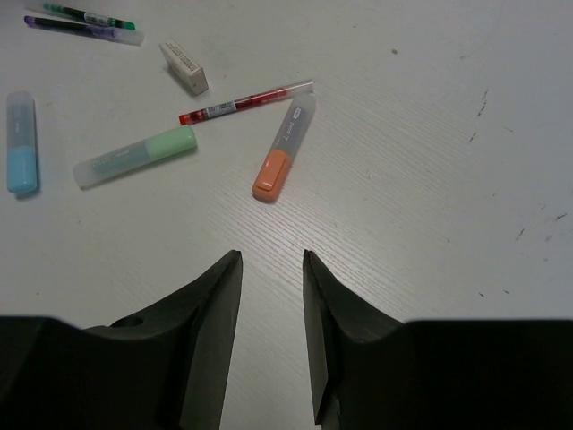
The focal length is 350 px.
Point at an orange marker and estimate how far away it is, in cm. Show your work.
Location: (267, 187)
Edge pixels: (273, 141), (297, 152)
Size in pixels = sqrt((297 - 273)^2 + (152 - 141)^2) = 26 px
Actual size ≈ 2.5 cm
Depth = focal length * actual size / size in pixels = 350 * 2.5 / 26 = 33.7 cm
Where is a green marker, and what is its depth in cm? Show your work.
Location: (167, 143)
Edge pixels: (74, 178), (194, 134)
Size in pixels = sqrt((194 - 74)^2 + (178 - 134)^2) = 128 px
Actual size ≈ 12.1 cm
Depth = focal length * actual size / size in pixels = 350 * 12.1 / 128 = 33.1 cm
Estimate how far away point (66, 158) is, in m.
0.345
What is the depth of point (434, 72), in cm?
37.2
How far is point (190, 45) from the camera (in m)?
0.390
